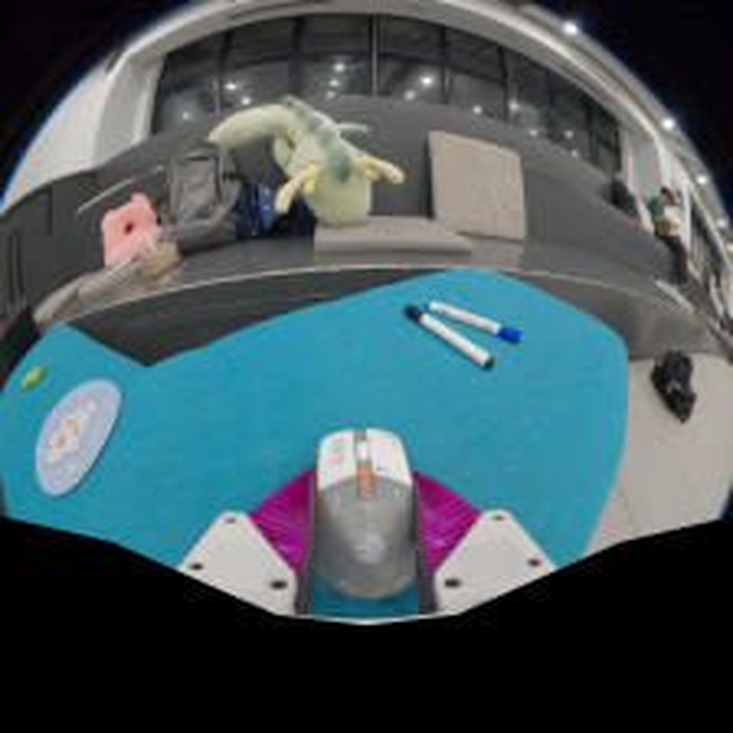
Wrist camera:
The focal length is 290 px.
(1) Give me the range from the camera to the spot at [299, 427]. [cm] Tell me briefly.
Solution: Estimated at 23.6 cm.
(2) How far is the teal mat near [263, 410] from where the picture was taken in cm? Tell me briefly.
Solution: The teal mat near [263, 410] sits about 24.9 cm away.
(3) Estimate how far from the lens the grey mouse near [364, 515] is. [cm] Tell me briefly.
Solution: Depth: 10.7 cm.
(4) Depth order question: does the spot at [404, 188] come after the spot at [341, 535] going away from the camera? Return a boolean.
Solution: True
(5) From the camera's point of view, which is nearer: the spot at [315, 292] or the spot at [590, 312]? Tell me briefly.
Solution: The spot at [315, 292] is closest.
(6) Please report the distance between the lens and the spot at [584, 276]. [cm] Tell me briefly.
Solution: Roughly 74.2 cm.
